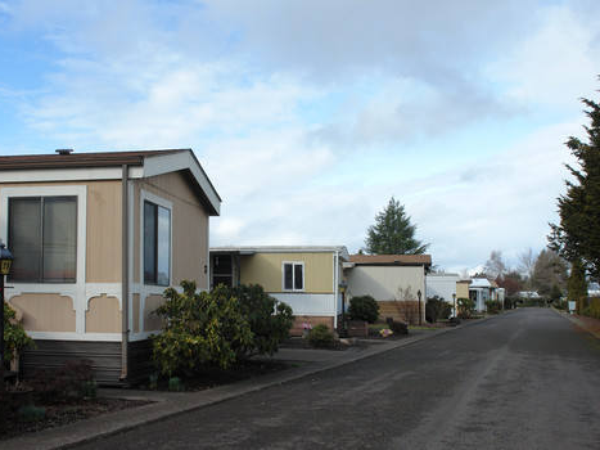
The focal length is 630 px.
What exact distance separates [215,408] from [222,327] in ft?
7.25

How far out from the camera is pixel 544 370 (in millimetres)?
14306

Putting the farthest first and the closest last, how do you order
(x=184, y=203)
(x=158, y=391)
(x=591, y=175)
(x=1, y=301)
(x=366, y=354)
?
(x=591, y=175), (x=366, y=354), (x=184, y=203), (x=158, y=391), (x=1, y=301)

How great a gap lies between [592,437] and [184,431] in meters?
4.81

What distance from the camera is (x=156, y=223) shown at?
461 inches

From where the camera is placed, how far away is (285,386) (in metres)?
11.7

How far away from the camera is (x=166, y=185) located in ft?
40.0

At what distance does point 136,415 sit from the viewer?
827 centimetres

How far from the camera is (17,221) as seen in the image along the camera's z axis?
10860 millimetres

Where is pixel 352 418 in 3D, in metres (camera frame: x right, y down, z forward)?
(0.70, 2.56, 8.39)

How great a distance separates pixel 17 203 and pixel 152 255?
2.44 meters

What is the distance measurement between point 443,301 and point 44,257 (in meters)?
33.7

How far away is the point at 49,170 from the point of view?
10768 mm

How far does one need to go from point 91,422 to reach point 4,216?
4.68 metres

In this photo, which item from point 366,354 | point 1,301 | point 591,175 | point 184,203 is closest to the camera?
point 1,301

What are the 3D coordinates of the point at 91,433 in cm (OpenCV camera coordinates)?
(-236, 237, 717)

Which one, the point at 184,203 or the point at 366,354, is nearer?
the point at 184,203

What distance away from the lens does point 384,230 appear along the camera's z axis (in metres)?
71.7

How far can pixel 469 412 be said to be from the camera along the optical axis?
29.3ft

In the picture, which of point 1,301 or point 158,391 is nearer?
point 1,301

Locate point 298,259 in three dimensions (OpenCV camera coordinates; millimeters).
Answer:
(-53, 1341, 24906)

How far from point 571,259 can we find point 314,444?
25.4 metres
